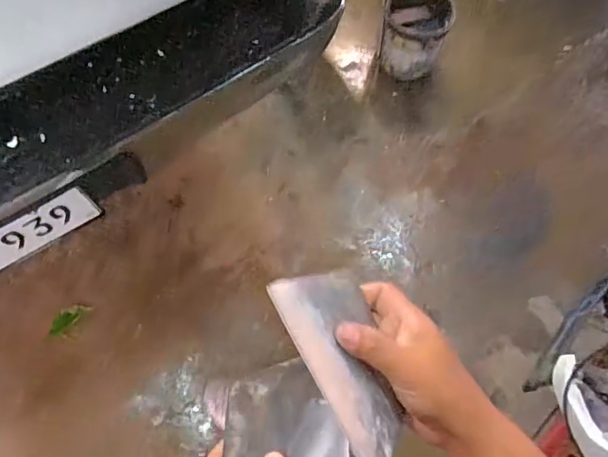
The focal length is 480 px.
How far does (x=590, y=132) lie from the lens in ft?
6.09

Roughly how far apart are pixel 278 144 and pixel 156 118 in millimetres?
848

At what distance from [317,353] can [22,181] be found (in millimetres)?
653

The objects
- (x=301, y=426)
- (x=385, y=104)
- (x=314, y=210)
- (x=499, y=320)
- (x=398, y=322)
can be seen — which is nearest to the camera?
(x=301, y=426)

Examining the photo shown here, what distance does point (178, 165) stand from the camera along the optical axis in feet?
5.21

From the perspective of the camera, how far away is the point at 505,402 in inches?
56.61

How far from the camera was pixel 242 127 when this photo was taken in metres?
1.63

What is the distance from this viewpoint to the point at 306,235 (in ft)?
5.33

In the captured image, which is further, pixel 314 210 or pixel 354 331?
pixel 314 210

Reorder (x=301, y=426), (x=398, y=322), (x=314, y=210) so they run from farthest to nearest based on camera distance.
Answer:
(x=314, y=210) > (x=398, y=322) > (x=301, y=426)

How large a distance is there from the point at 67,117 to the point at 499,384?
133.9 cm

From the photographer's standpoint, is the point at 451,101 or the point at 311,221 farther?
the point at 451,101

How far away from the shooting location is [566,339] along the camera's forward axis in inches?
41.39

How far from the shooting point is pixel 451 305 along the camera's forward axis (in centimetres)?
153.7

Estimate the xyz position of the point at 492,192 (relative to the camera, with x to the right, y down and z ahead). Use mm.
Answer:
(656, -126, 1673)

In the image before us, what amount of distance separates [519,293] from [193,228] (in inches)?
41.83

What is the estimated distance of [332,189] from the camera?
5.420 feet

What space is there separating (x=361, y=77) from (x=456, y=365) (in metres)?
1.60

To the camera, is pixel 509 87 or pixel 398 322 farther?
pixel 509 87

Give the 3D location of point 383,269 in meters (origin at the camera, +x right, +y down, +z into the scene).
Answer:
(0.253, 0.131, 1.531)

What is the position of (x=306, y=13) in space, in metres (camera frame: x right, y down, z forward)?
(0.004, -0.394, 0.882)

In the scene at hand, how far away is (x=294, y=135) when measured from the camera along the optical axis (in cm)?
168.2

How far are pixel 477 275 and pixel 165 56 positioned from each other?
1.13 meters
